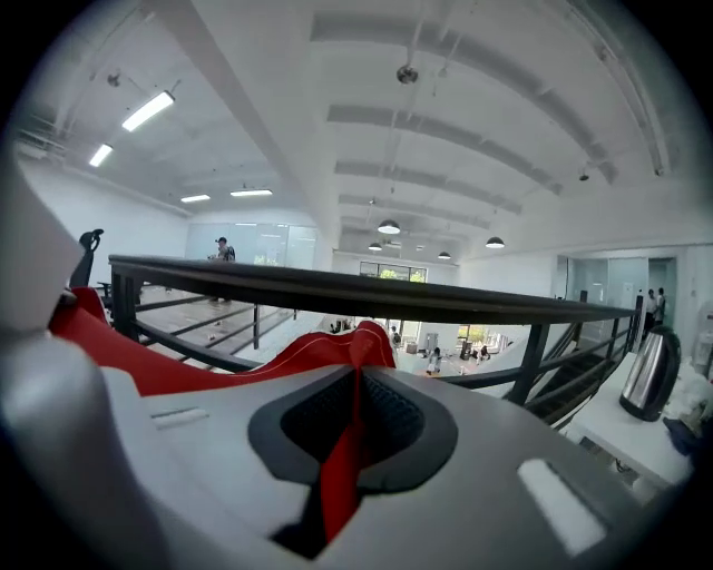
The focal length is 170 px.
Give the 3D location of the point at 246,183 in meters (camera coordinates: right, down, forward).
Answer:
(-3.550, -3.218, 4.306)

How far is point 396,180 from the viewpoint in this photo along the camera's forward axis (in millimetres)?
3870

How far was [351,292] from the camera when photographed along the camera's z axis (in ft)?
0.99

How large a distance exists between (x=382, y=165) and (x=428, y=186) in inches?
50.70

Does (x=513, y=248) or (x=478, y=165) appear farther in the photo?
(x=513, y=248)

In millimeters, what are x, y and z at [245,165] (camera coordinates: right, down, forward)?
(-3077, -3247, 3519)

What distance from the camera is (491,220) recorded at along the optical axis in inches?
190.80

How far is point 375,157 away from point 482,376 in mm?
4258

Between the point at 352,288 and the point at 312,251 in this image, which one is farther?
the point at 312,251

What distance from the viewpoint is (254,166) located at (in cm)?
360.6

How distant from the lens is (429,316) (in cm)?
32.3

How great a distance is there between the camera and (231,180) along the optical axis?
410.2 centimetres

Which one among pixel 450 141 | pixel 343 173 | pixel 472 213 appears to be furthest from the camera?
pixel 472 213

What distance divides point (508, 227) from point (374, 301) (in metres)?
6.66

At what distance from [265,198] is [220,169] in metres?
1.69

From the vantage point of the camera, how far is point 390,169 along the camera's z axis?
3.62 m

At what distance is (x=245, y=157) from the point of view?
126.31 inches
